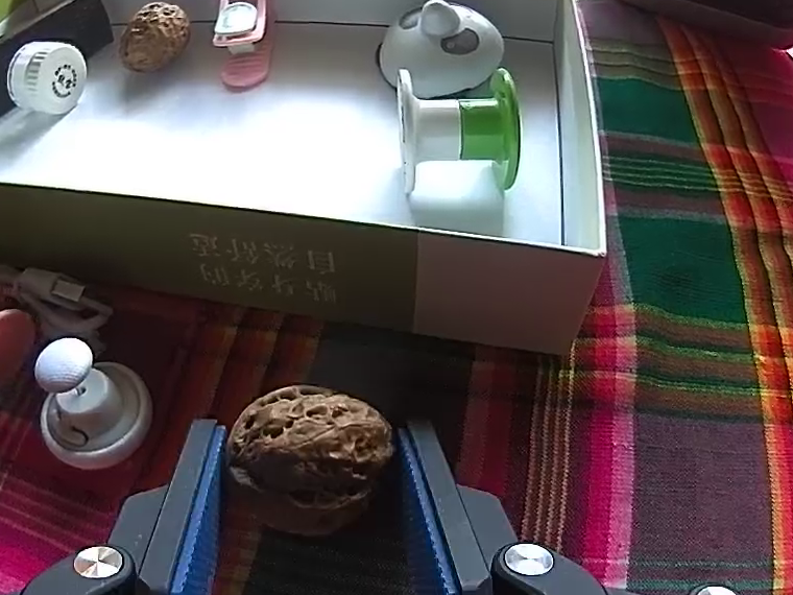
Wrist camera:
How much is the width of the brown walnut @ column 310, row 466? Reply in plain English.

Approximately 0.030 m.

